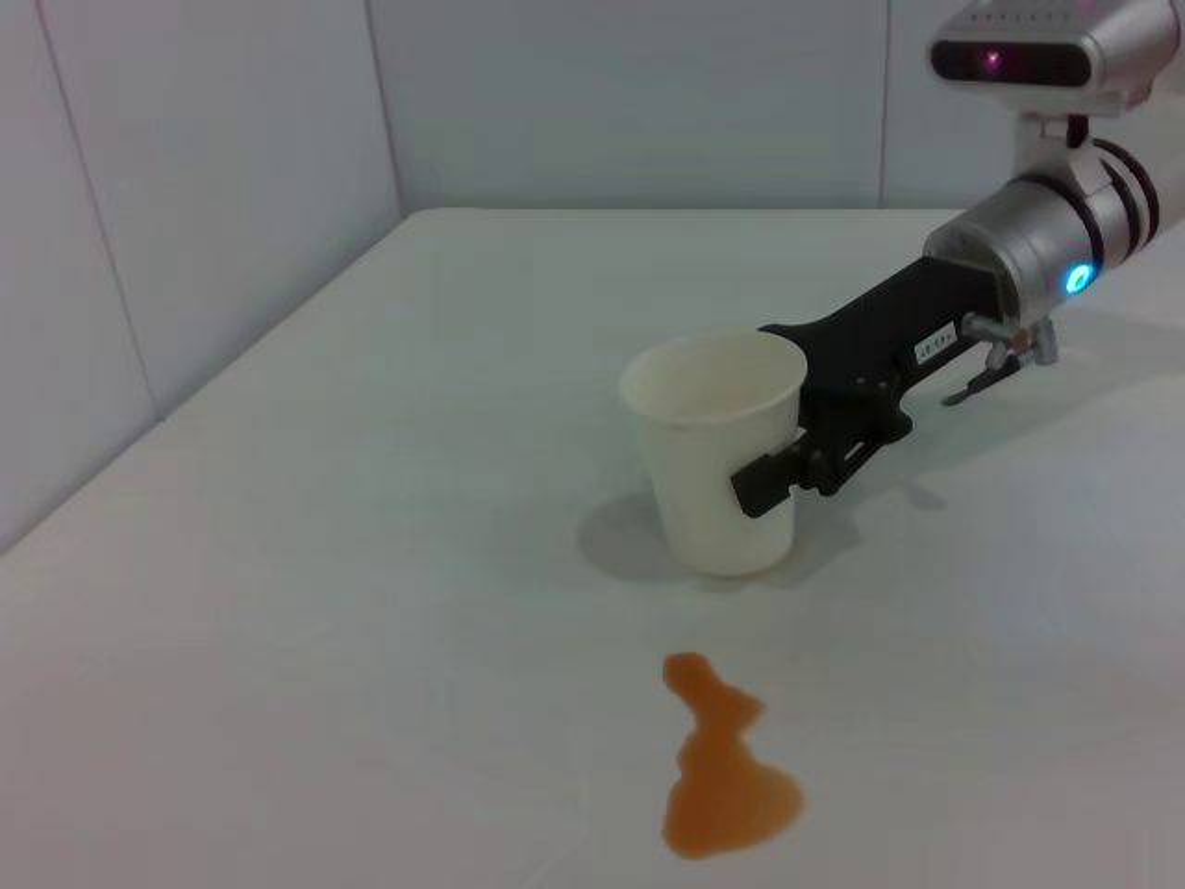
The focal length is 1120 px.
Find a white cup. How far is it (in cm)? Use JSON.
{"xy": [721, 450], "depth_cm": 42.9}
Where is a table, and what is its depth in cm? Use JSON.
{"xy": [280, 558], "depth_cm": 49.5}
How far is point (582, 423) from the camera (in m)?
0.591
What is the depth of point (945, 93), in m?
0.818
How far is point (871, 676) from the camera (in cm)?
40.6
